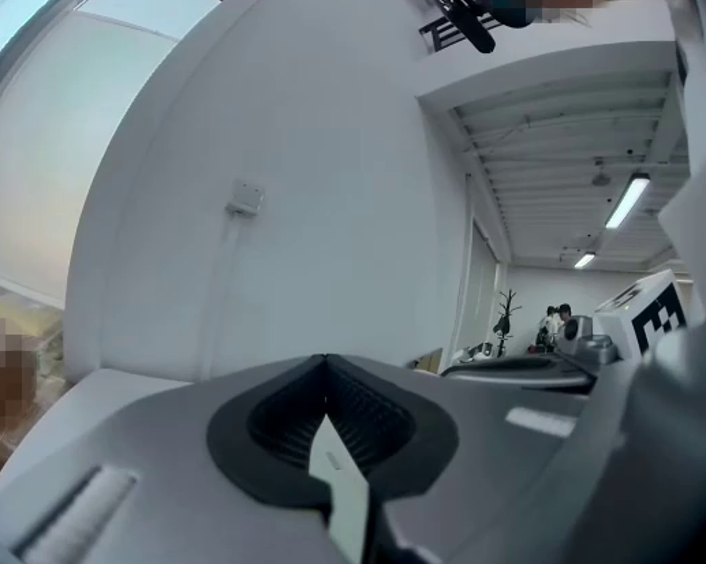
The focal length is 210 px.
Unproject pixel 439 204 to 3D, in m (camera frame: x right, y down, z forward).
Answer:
(0.666, -0.575, 1.455)

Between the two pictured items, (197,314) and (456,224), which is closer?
(197,314)

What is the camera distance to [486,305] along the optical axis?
4.455 metres

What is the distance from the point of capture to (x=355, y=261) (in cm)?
80.3

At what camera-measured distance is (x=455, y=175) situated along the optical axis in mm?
1828

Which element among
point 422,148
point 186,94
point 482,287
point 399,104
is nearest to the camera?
point 186,94

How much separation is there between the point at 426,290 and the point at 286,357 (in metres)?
1.020

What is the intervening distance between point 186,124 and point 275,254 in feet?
1.428

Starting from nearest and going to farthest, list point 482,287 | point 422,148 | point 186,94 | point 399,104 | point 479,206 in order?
point 186,94
point 399,104
point 422,148
point 479,206
point 482,287

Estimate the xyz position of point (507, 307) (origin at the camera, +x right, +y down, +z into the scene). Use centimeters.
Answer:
(295.6, 56.0, 356.6)

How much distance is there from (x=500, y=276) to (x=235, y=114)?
20.767ft

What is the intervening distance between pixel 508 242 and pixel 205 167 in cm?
598.3

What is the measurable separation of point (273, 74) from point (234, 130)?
283 millimetres

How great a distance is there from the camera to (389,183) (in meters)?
0.941

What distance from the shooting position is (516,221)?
3.590 m

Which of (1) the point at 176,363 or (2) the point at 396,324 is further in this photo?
(2) the point at 396,324

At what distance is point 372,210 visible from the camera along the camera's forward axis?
33.40 inches

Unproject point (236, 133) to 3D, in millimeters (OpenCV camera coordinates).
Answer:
(-314, -406, 421)

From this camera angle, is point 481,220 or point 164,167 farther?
point 481,220

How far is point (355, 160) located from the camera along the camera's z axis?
0.753 meters

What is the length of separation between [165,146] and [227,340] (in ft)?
1.736

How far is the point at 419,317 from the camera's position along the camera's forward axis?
1309 mm

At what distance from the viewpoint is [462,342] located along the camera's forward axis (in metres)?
3.339
